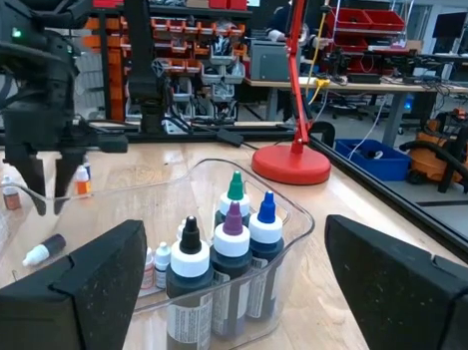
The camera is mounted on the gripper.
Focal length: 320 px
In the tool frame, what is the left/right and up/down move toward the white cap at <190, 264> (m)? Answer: left: 0.022, down: 0.082
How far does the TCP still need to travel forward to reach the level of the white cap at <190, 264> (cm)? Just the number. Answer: 9.0
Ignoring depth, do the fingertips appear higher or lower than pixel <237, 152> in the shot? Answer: lower
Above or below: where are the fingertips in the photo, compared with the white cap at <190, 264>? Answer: above
